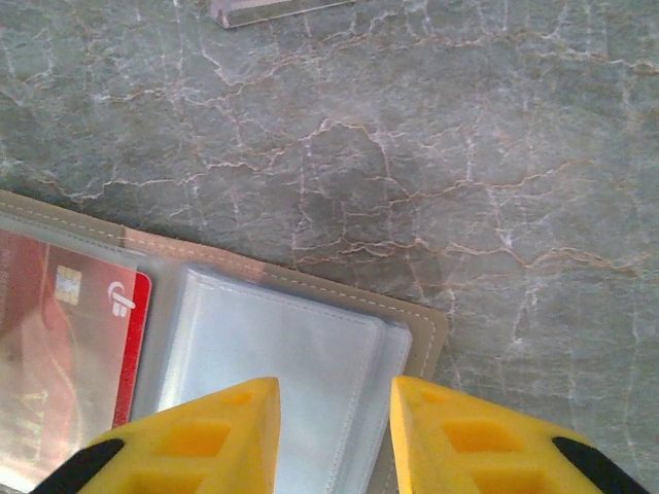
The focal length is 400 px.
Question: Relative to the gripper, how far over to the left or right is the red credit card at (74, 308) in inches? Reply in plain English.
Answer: The lateral offset of the red credit card at (74, 308) from the gripper fingertips is 3.1 inches left.

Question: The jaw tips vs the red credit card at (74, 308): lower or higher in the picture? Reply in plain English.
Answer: In the picture, the jaw tips appear lower than the red credit card at (74, 308).

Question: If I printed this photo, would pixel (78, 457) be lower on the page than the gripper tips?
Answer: Yes.

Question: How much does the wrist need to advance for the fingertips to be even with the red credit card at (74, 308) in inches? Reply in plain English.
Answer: The axial distance from the jaws to the red credit card at (74, 308) is 1.3 inches.

